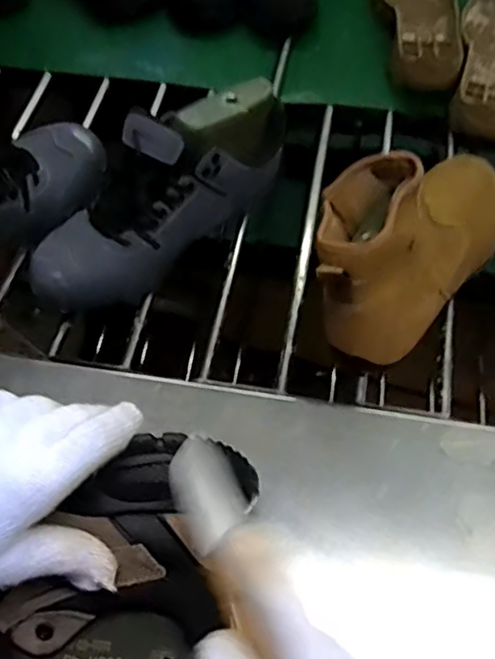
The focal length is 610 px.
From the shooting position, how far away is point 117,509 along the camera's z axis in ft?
1.154

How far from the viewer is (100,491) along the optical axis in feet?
1.151

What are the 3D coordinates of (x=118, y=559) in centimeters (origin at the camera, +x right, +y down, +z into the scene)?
(-7.4, 13.1, 34.6)

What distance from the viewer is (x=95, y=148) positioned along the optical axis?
0.612 m

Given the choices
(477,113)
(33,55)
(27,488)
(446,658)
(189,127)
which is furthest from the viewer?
(33,55)

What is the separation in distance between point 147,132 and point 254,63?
0.348 m

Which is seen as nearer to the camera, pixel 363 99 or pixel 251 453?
pixel 251 453

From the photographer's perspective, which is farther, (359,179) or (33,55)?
(33,55)

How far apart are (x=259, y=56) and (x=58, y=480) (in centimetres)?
66.2

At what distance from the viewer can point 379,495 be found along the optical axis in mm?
448

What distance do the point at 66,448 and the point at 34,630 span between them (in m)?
0.117

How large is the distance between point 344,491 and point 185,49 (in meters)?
0.621

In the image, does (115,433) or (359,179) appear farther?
(359,179)

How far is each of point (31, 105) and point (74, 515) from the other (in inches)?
22.43

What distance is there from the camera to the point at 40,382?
1.699ft

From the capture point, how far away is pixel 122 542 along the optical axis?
0.349 m

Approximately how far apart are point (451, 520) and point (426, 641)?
83 mm

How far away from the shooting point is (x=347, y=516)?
0.442 metres

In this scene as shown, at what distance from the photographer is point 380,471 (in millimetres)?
458

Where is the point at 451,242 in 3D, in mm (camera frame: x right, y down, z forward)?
(171, -73, 519)

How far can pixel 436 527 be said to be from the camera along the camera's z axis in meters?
0.437

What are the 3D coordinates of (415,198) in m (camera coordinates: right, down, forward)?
(0.131, -0.102, 0.483)

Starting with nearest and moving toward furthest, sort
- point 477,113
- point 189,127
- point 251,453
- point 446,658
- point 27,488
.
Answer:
1. point 27,488
2. point 446,658
3. point 251,453
4. point 189,127
5. point 477,113
